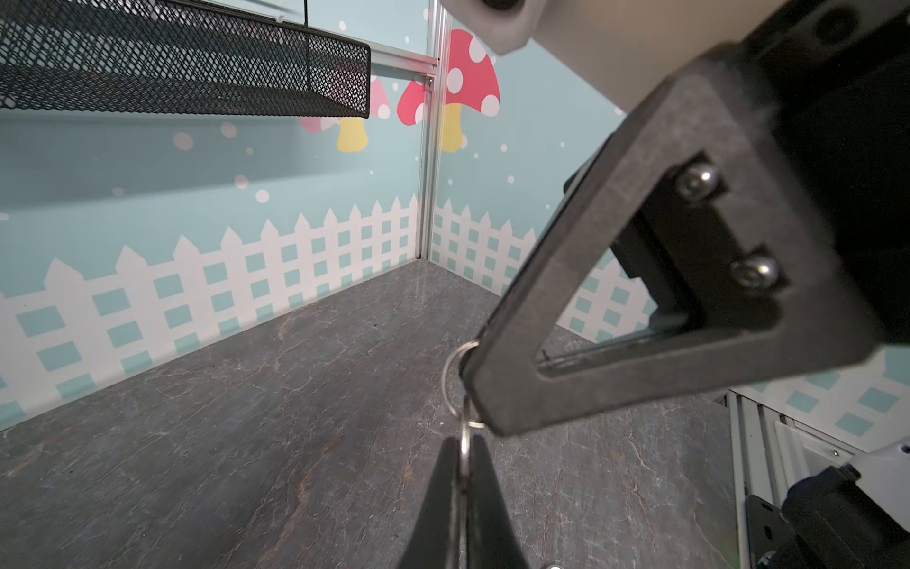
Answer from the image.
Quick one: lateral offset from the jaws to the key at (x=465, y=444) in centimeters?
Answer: right: 0.2 centimeters
